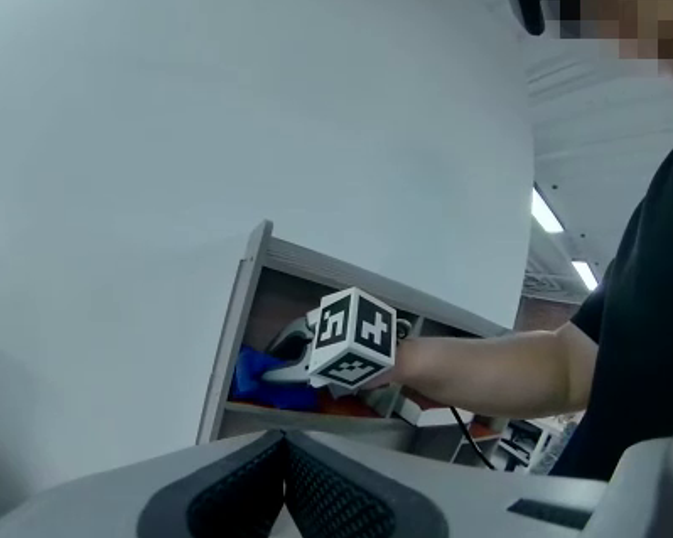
<question>Which is farther from the spot the photo was taken from, the cloth seen at (253, 373) or the point at (430, 96)?</question>
<answer>The point at (430, 96)</answer>
<question>Give the pixel coordinates of a shelf.</question>
<answer>(242, 322)</answer>
<question>The point at (91, 388) and the point at (329, 85): distance in cm?</question>
<answer>80.1 centimeters</answer>
